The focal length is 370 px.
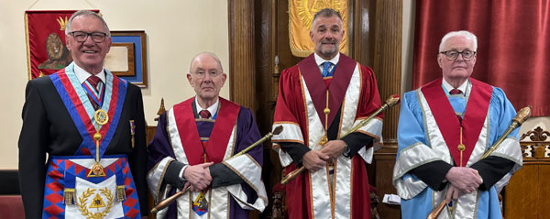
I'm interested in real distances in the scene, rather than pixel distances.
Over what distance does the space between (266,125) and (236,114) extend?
4.82 feet

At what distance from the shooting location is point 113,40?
4.21 m

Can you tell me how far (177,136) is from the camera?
2449 millimetres

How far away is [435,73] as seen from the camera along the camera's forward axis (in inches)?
153

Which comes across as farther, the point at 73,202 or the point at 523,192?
the point at 523,192

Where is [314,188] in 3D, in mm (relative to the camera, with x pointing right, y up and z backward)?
(271, -535, -2506)

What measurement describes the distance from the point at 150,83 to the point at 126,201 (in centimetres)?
237

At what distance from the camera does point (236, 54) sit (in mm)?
3730

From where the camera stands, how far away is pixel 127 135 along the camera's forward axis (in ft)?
7.06

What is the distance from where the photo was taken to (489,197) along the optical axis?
7.43 feet

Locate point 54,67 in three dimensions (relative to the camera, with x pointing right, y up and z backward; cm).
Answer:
(-255, 49, -427)

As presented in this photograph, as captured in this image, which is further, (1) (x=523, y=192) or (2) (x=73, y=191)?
(1) (x=523, y=192)

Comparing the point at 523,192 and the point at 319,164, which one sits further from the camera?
the point at 523,192

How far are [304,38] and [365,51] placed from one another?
25.2 inches

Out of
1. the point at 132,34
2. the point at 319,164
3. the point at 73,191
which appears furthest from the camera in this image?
the point at 132,34

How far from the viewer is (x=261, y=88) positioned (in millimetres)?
3963

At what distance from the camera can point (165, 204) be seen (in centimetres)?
227

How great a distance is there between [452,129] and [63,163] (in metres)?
2.26

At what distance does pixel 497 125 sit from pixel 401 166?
2.13ft

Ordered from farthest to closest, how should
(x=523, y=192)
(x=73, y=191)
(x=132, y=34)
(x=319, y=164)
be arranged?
1. (x=132, y=34)
2. (x=523, y=192)
3. (x=319, y=164)
4. (x=73, y=191)

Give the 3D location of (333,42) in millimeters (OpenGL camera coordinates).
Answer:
(400, 460, -2541)

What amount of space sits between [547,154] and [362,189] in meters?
2.23

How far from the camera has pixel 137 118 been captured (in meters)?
2.28
